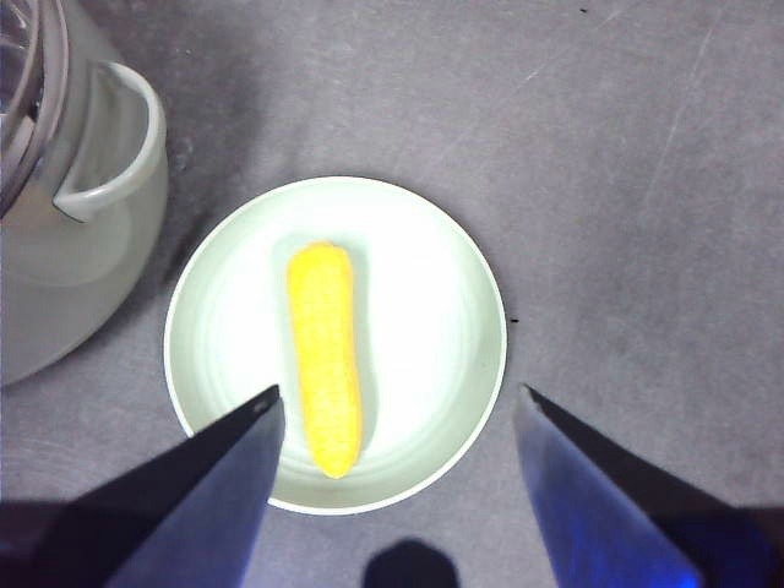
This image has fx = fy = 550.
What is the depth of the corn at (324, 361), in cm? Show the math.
Physical size: about 13.5 cm
Opposite edges: (317, 243), (332, 476)
Size in pixels = sqrt((332 - 317)^2 + (476 - 243)^2) = 233 px
Distance = focal length * physical size / size in pixels = 550 * 13.5 / 233 = 31.9 cm
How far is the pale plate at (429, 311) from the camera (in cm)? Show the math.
Physical size: about 20.2 cm
Opposite edges: (209, 234), (467, 449)
Size in pixels = sqrt((467 - 209)^2 + (449 - 234)^2) = 336 px
Distance = focal length * physical size / size in pixels = 550 * 20.2 / 336 = 33.1 cm
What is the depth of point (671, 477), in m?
0.089
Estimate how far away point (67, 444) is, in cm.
33.4
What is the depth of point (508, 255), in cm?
37.3
